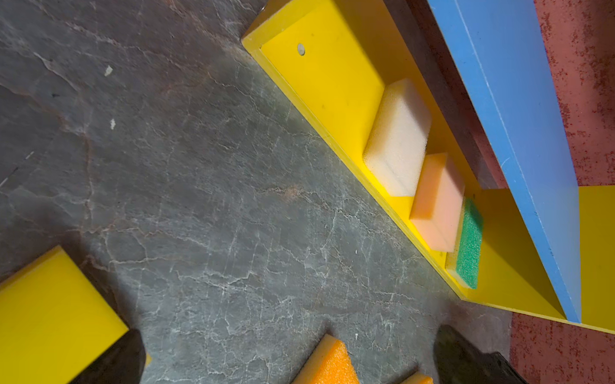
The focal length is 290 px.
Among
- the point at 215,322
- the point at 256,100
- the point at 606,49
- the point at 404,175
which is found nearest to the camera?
the point at 215,322

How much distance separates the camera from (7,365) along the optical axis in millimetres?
113

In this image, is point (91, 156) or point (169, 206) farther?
point (169, 206)

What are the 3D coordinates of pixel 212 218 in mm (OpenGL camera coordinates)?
(-68, -17, -205)

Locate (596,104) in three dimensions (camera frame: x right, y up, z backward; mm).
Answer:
(462, 132, -492)

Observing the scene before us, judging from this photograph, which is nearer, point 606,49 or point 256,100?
point 256,100

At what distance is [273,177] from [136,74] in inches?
4.72

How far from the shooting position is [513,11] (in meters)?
0.237

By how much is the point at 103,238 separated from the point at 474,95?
0.781 ft

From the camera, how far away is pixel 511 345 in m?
0.754

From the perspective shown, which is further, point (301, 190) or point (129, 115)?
point (301, 190)

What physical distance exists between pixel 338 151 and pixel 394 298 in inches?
7.50

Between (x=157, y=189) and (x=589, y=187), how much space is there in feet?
1.982

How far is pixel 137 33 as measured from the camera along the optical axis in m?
0.172

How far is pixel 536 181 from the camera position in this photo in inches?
10.40

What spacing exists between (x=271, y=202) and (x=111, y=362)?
0.170m

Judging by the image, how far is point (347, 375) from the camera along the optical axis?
0.273 m

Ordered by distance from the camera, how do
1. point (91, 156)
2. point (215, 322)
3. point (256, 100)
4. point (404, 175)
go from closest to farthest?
point (91, 156) < point (215, 322) < point (256, 100) < point (404, 175)

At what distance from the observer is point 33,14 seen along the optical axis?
13.8cm

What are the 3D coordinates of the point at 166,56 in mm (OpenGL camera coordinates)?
(-94, 84, -184)

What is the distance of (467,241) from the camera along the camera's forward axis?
0.458 metres

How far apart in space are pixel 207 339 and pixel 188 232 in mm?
70

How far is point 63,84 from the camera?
14.6 cm
